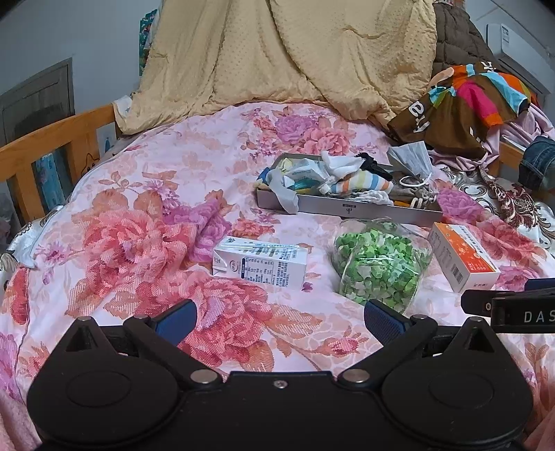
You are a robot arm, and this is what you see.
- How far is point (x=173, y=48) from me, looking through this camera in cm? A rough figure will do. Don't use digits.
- Eighty-one centimetres.
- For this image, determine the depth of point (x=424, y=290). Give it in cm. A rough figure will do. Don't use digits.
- Thirty-one centimetres.
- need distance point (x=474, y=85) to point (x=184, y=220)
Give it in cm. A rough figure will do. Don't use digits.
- Eighty-four centimetres.
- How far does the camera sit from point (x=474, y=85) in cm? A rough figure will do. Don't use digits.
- Fifty centimetres.
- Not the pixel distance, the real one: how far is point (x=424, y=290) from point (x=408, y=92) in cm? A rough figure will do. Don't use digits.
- Seventy-three centimetres.
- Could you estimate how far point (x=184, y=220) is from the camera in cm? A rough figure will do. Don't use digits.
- Thirty-four centimetres.
